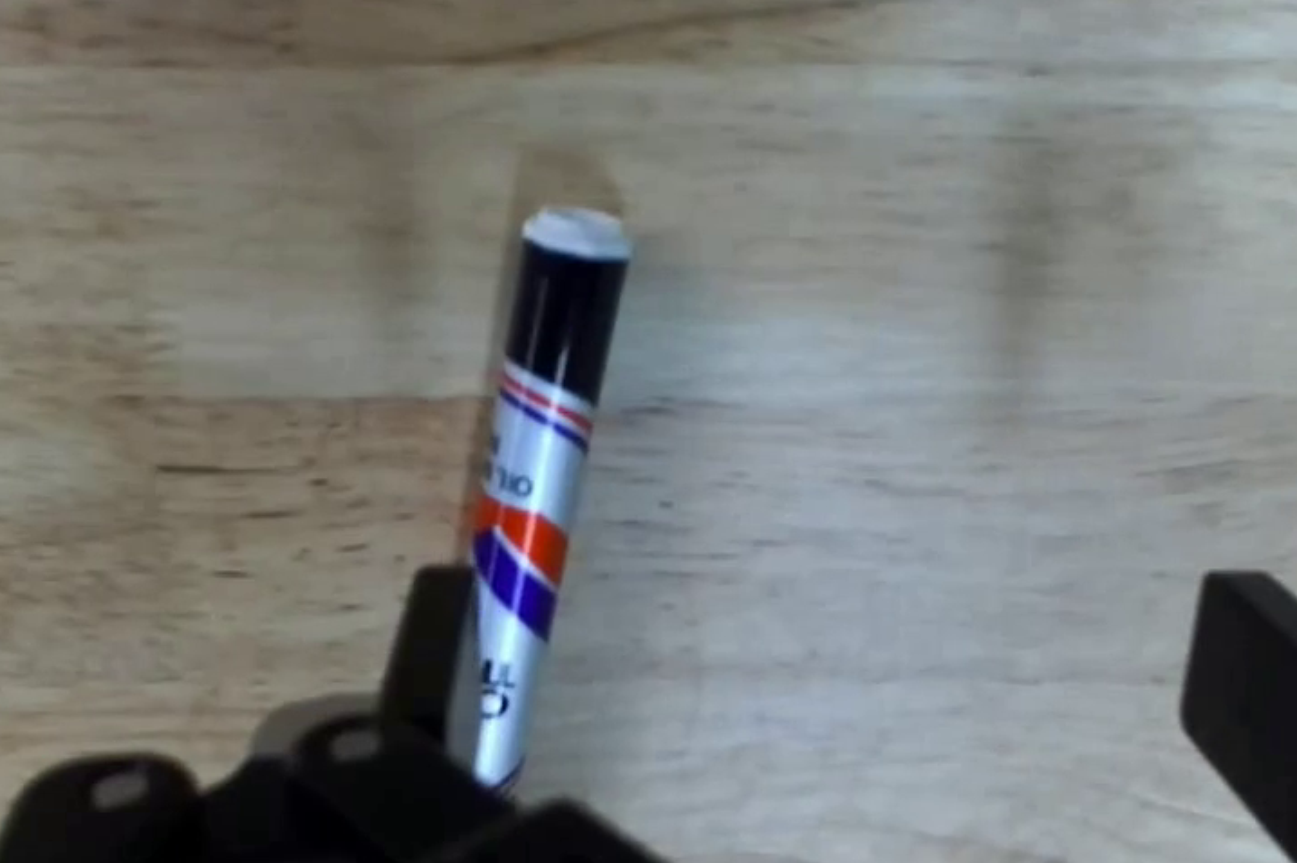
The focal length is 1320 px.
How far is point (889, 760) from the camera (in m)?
0.23
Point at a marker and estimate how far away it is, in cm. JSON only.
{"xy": [575, 241], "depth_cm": 18.7}
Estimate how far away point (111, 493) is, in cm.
21.7
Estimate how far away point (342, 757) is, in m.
0.11
